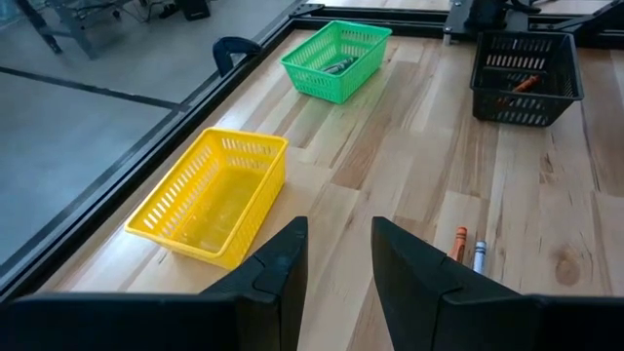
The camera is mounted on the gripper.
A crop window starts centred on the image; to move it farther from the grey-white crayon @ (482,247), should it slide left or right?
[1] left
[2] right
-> [1] left
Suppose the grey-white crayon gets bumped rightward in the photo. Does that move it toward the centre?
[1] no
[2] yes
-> [1] no
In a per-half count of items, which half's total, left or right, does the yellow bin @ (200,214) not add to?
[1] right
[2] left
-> [1] right
